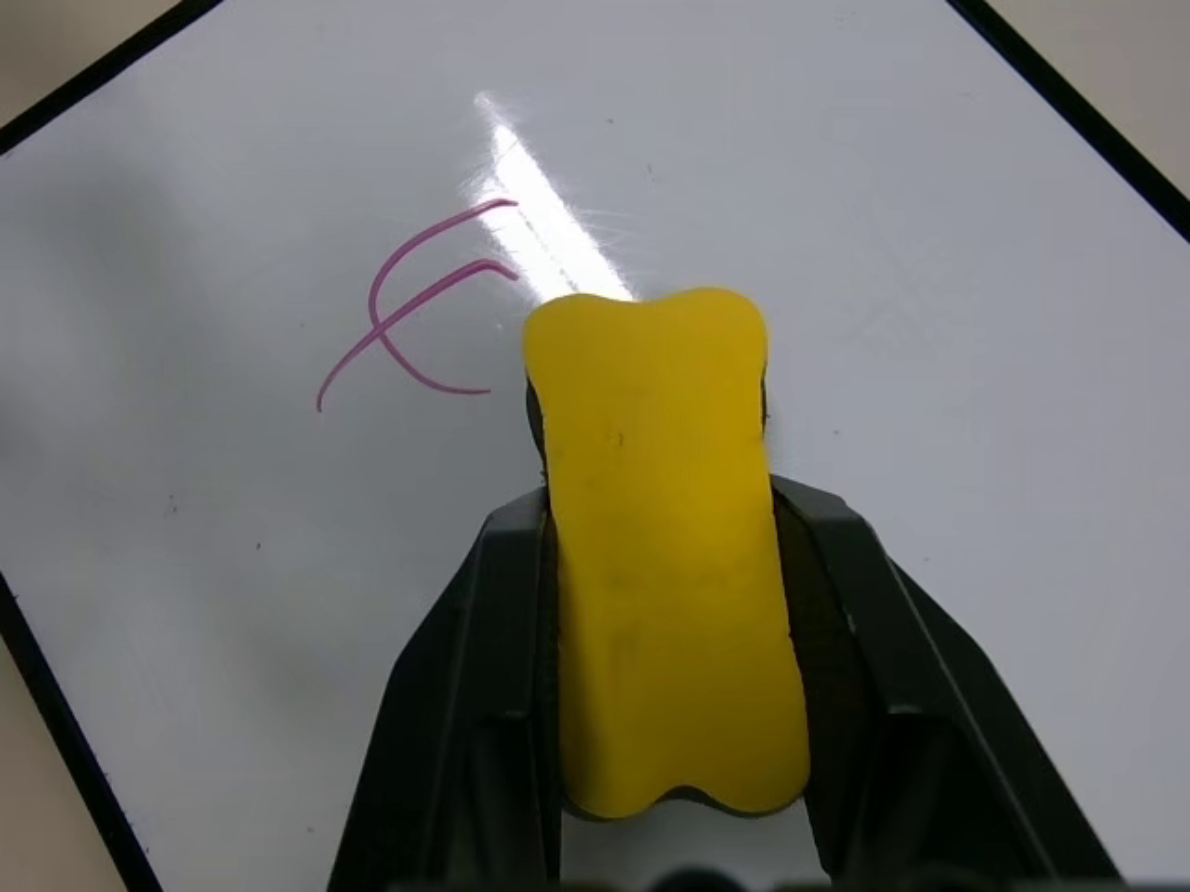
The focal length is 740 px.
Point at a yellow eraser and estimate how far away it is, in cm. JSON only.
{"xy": [661, 556], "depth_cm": 8.4}
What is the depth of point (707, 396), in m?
0.094
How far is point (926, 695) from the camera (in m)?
0.062
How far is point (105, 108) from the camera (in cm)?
14.2
